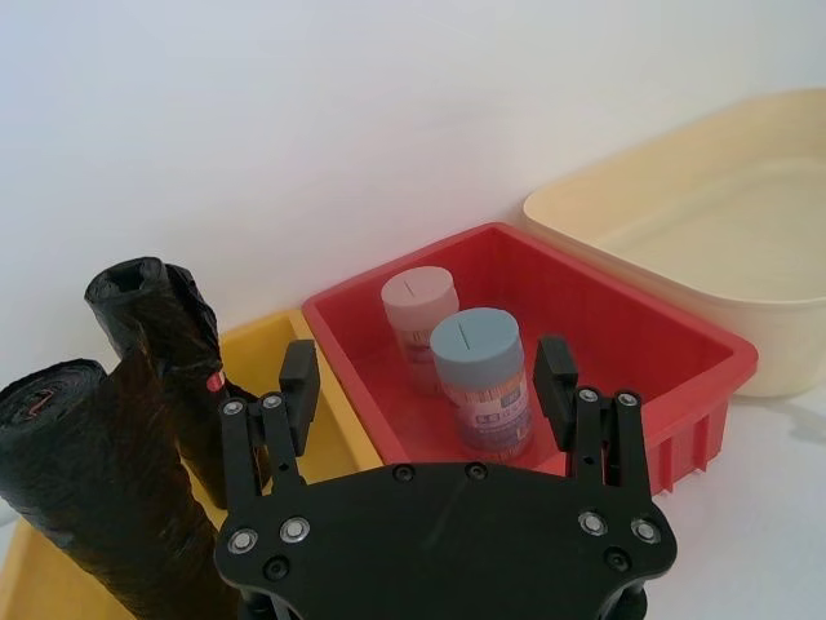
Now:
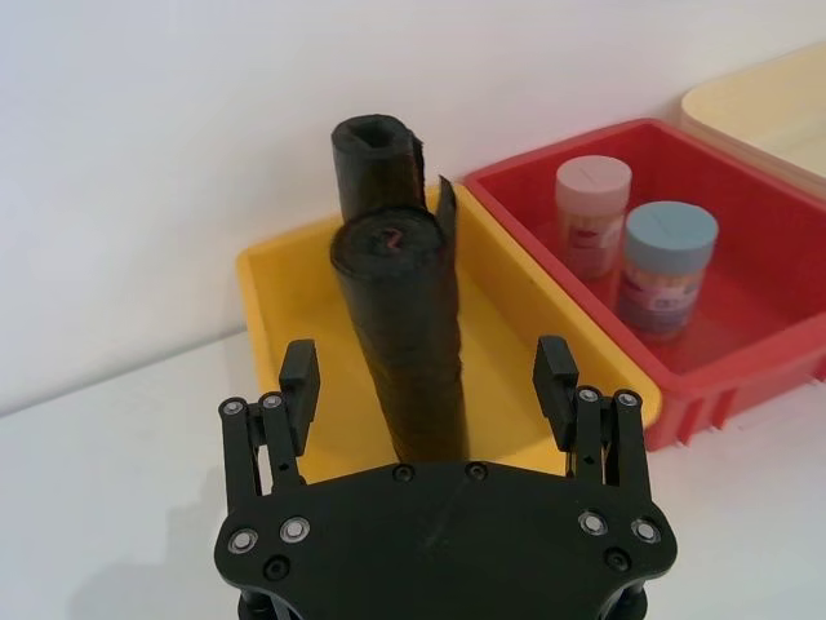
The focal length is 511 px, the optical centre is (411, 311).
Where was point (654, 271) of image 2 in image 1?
[463, 386]
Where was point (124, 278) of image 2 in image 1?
out of view
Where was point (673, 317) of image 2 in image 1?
[503, 432]
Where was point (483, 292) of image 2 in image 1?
[330, 420]
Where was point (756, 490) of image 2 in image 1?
out of view
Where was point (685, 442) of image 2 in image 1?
hidden
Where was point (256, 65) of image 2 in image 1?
[39, 220]
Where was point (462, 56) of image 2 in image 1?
[273, 188]
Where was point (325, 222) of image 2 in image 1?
hidden
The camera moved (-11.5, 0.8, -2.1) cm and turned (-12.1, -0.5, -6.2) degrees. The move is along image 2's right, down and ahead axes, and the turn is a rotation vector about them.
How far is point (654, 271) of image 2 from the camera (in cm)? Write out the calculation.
Same point in image 1: (463, 386)
Lens distortion: small
With the camera's turn undone = (463, 386) rotated by (12.1, 0.5, 6.2) degrees = (464, 283)
Shift in x = 464 − 654 = -190 px
Pixels from centre = 464 − 411 = 53 px
Depth = (focal length × move right − pixels from centre × move ahead) / shift = (511 × (-11.5) − 53 × (-2.1)) / (-190) = (-5876.5 − (-111.3)) / (-190) = -5765.2 / (-190) = 30.3 cm
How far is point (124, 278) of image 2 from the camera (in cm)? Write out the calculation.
Same point in image 1: out of view, so can't triangulate
Estimated depth ≈ 34.0 cm
